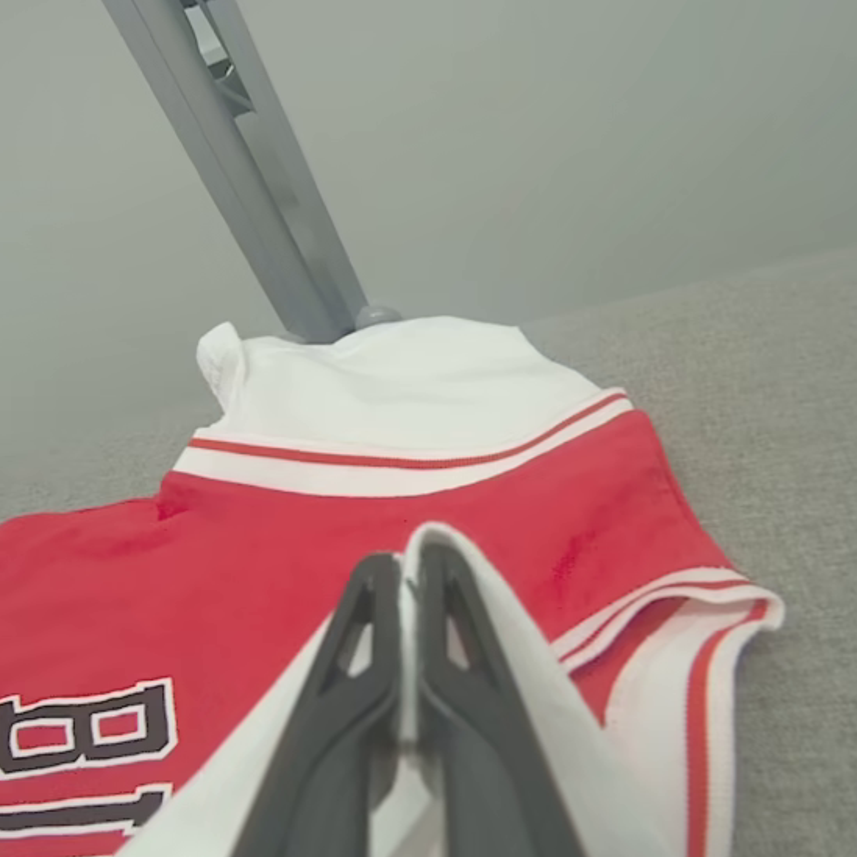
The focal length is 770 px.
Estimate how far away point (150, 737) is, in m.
0.20
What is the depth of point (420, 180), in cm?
55.1
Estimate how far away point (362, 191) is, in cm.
56.2
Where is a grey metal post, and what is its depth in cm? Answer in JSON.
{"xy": [214, 100], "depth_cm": 52.4}
